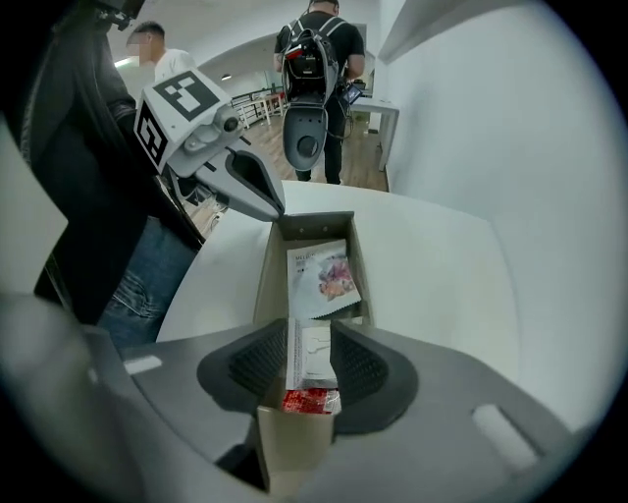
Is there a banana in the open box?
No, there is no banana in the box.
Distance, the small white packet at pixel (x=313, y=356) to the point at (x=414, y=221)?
Approx. 267 millimetres.
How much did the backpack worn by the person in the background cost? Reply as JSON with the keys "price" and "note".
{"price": null, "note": "The photo does not show what the backpack cost."}
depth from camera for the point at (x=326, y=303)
Approx. 165 millimetres.
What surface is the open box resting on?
It is resting on a white tabletop.
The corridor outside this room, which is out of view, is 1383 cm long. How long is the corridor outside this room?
1383 cm
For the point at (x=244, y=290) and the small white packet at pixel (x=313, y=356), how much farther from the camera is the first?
Approx. 72 millimetres.
